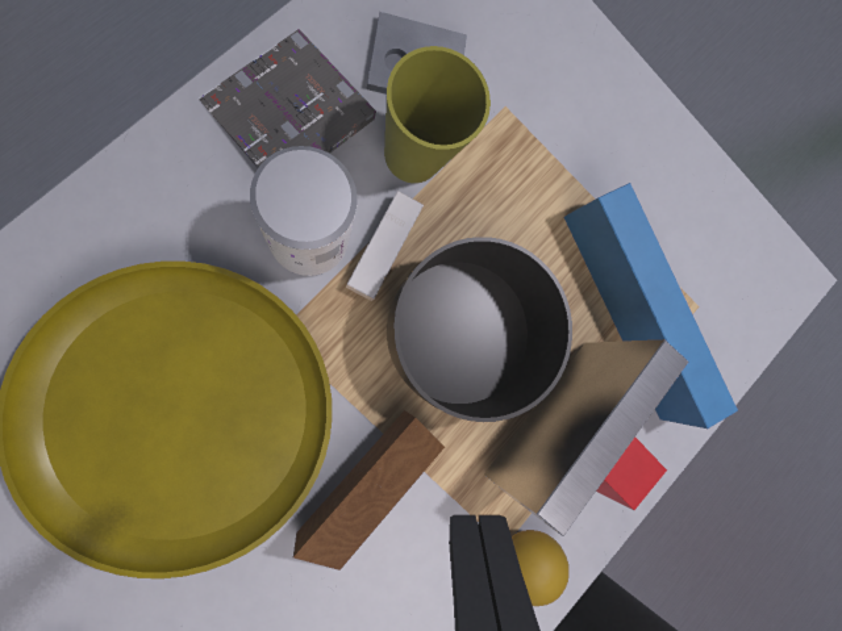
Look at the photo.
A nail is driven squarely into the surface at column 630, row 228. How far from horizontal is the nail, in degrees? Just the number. 90
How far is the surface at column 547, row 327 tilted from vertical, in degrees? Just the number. 2
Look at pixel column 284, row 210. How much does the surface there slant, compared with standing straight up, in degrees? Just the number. 90
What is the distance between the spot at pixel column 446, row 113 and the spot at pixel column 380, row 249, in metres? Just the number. 0.12
